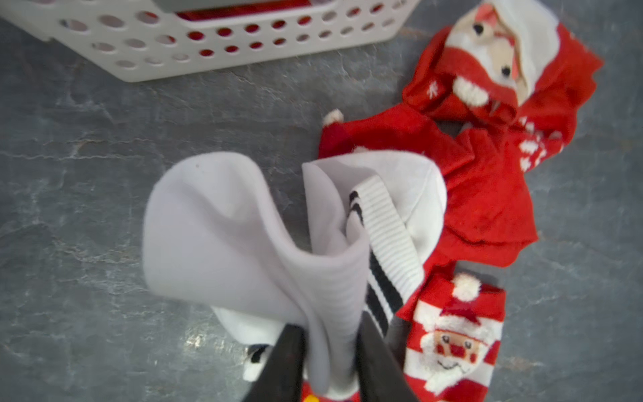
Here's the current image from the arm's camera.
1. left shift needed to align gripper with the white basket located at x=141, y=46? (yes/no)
Yes.
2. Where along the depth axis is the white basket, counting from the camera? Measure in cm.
11.8 centimeters.
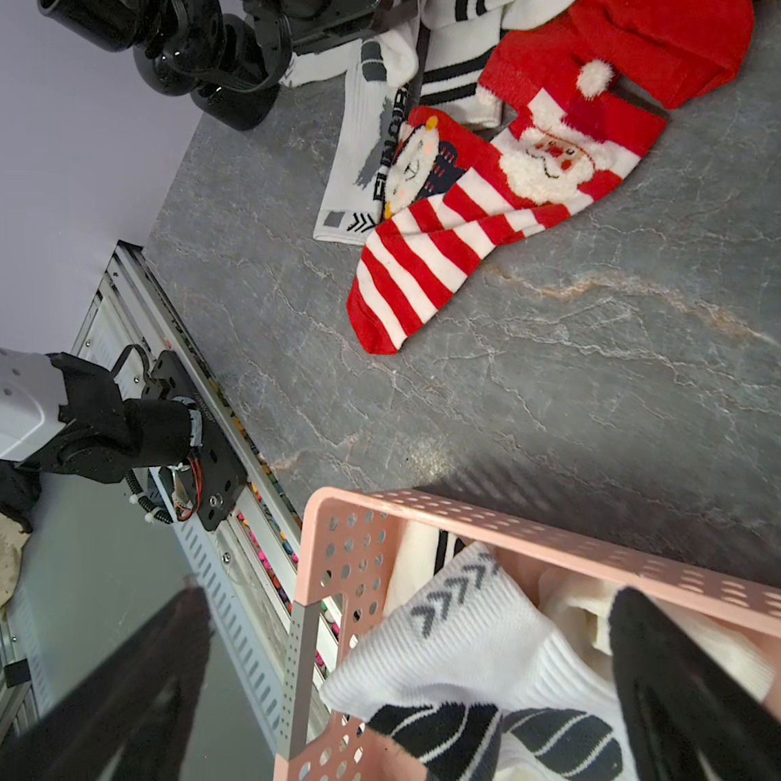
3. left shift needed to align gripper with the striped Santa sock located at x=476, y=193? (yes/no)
No.
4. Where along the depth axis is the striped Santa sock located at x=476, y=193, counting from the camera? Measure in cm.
30.3 centimeters.
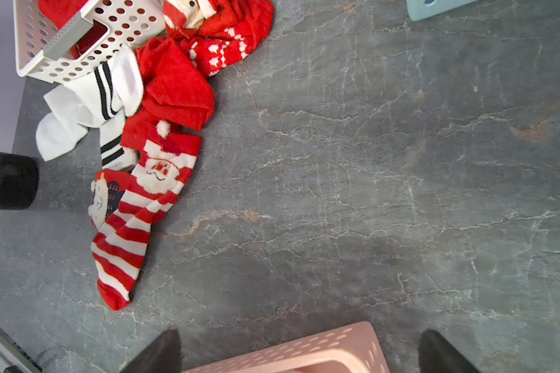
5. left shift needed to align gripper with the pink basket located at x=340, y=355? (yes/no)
No.
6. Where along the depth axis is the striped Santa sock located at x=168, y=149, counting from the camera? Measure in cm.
32.6 centimeters.
